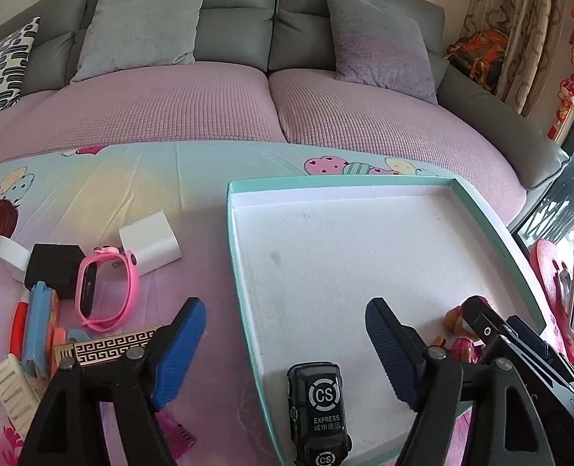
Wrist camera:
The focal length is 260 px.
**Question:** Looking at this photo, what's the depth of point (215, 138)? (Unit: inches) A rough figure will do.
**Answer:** I'd estimate 14 in.

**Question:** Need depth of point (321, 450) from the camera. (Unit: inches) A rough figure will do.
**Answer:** Roughly 4 in from the viewpoint.

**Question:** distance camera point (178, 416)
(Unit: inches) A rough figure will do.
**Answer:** Roughly 5 in.

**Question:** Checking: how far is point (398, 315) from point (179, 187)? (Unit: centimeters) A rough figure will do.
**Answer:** roughly 24 cm

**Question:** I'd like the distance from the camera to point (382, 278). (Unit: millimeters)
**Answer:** I'd say 207 mm.

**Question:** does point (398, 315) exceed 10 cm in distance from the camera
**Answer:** Yes.

